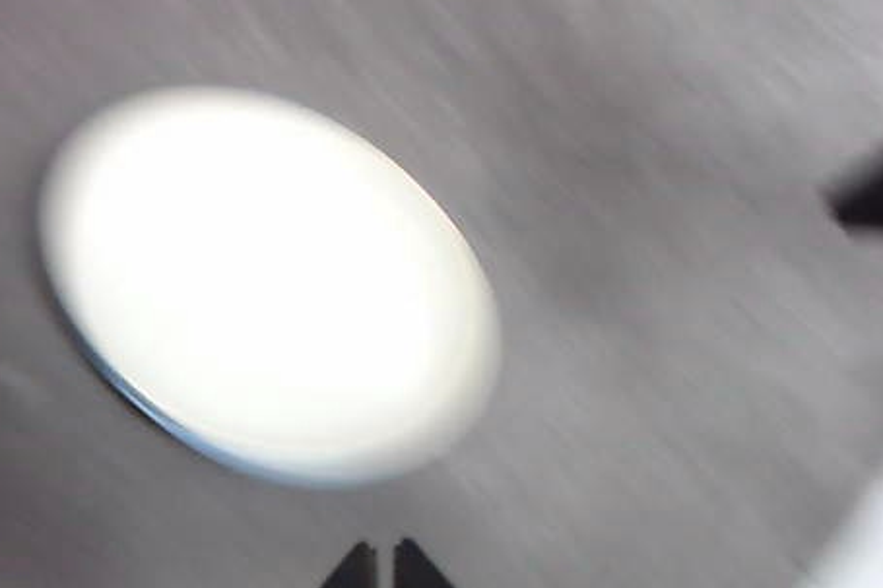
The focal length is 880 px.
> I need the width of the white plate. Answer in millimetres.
250 millimeters.
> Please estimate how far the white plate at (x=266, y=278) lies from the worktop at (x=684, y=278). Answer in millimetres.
277 millimeters.
